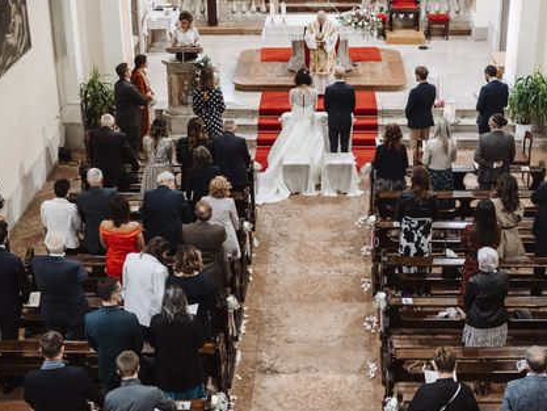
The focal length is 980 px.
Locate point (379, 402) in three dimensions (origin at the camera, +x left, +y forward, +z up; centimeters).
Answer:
(-92, 850, -171)

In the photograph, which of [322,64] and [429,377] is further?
[322,64]

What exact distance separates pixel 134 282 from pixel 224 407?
1.18m

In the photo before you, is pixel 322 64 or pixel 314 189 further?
pixel 322 64

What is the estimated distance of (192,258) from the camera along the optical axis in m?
7.42

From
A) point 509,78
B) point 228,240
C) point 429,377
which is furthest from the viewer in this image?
point 509,78

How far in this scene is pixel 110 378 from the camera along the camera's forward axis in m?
7.20

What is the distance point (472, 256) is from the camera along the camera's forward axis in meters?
8.06

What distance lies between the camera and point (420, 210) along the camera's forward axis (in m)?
9.13

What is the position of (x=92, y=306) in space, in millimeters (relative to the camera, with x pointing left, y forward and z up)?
(1641, 8948, -916)

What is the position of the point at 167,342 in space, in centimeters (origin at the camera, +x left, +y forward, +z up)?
(76, 701, -97)

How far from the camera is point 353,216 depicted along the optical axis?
486 inches

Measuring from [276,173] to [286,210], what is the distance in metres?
0.70

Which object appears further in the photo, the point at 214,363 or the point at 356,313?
the point at 356,313

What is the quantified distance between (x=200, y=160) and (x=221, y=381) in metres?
2.63

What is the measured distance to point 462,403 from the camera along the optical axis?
5.98 m

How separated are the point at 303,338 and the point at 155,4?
12.5 metres

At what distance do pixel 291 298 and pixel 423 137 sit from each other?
3.66 metres

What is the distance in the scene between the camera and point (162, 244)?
24.9 ft

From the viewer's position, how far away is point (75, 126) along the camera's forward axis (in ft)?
48.3

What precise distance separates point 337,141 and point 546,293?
389cm

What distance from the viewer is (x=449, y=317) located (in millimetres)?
8538

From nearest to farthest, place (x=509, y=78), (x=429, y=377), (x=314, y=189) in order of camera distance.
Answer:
(x=429, y=377) < (x=314, y=189) < (x=509, y=78)
